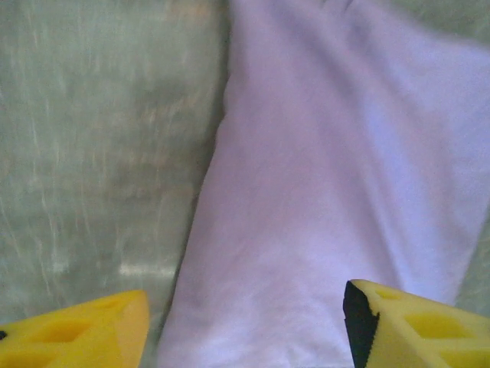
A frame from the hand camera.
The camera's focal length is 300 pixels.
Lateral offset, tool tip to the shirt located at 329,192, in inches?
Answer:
2.2 in to the right
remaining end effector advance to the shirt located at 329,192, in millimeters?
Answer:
109 mm
